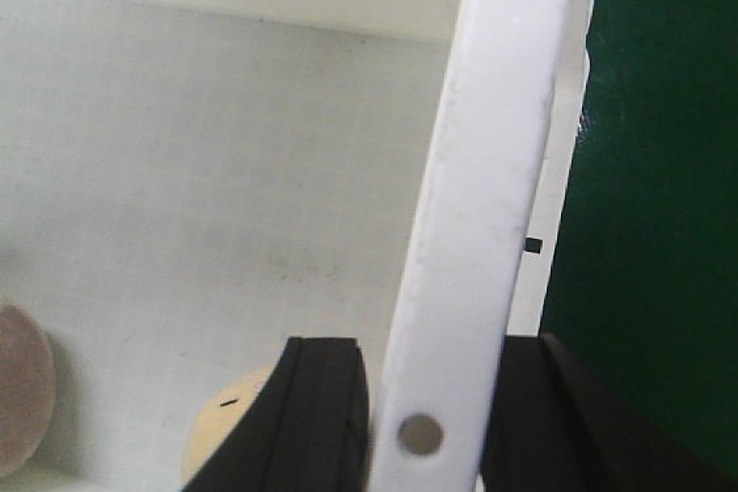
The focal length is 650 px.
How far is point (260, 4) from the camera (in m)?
0.345
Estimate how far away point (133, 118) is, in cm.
37.8
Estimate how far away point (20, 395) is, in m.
0.320
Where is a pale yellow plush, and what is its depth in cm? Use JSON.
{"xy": [226, 410], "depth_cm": 30.1}
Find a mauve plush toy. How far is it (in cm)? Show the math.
Location: (28, 370)
Edge pixels: (28, 316), (28, 458)
Span in the image = 458 − 316 = 142 px
Physical span ≈ 7.2 cm
Depth = focal length × physical span / span in the image = 650 × 7.2 / 142 = 33.0 cm
